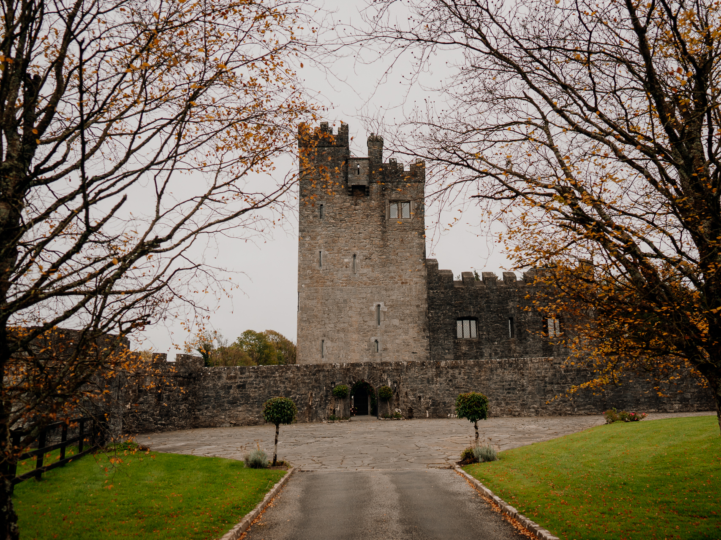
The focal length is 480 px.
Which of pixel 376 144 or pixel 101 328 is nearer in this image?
pixel 101 328

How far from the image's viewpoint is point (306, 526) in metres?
7.77

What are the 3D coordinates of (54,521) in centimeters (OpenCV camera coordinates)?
(-478, 393, 764)

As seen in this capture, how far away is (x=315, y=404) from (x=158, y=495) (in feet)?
46.6

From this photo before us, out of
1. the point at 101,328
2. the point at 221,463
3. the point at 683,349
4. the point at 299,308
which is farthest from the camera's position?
the point at 299,308

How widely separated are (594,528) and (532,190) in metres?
5.01

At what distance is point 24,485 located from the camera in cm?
980

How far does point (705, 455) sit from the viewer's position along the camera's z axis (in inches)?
409

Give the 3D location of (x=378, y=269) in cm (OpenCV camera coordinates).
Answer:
(118, -5, 3068)

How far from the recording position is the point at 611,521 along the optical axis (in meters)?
7.27

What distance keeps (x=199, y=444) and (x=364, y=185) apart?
63.5ft

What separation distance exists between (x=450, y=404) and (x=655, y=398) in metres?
9.37

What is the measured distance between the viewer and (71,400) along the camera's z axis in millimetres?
5585

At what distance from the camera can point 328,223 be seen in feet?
102

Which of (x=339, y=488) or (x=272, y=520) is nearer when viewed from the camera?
(x=272, y=520)

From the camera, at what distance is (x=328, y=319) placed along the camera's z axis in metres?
29.8

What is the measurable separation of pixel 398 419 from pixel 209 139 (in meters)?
19.3

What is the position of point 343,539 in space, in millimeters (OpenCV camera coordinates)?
(-251, 3982, 7110)

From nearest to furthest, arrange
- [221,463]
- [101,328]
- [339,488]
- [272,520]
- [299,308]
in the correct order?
[101,328] → [272,520] → [339,488] → [221,463] → [299,308]

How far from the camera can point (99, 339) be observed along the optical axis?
15.8m

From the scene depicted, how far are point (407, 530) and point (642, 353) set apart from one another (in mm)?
4490

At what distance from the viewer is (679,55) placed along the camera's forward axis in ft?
20.1
